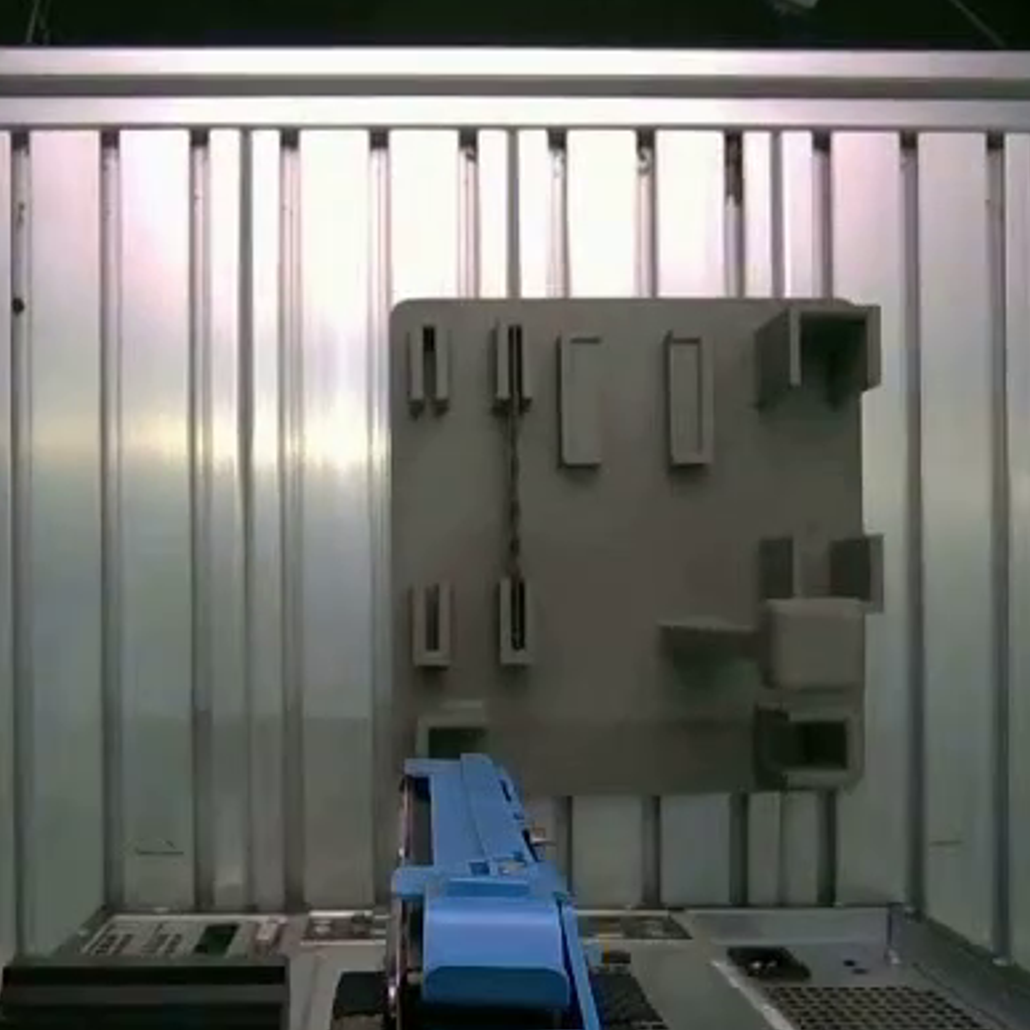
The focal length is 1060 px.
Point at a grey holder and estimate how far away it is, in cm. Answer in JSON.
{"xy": [640, 576], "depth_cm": 46.5}
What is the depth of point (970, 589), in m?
0.48
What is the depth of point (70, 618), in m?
0.47
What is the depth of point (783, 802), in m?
0.47
